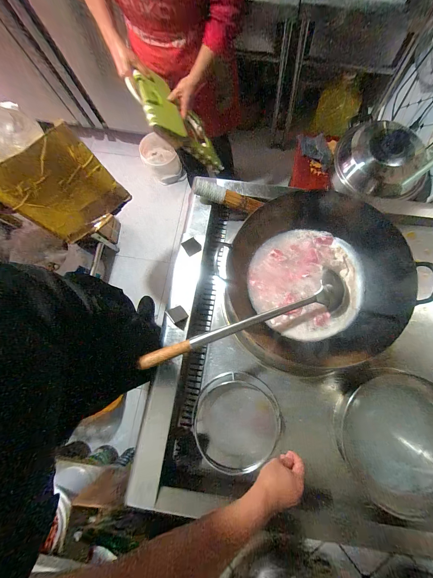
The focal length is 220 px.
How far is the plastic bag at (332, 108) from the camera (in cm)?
143.5
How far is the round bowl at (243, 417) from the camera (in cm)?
60.2
